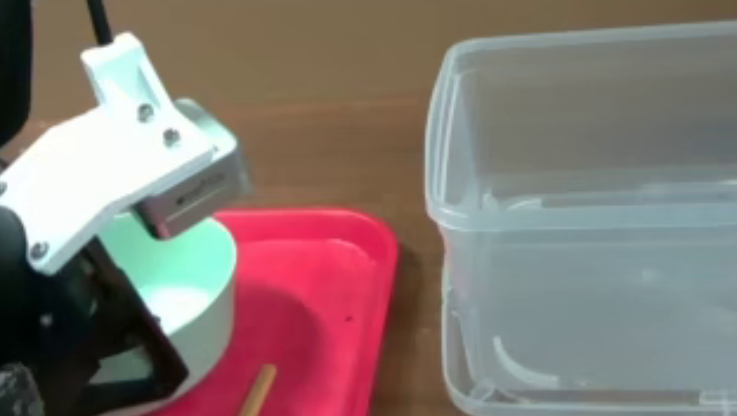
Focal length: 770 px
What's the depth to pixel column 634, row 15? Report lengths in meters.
~0.56 m
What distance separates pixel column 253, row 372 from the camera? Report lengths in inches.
~15 in
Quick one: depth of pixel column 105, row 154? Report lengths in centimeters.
~26 cm
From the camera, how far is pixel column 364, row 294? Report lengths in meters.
~0.41 m
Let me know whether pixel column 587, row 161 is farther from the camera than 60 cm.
No
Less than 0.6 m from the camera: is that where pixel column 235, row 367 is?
Yes
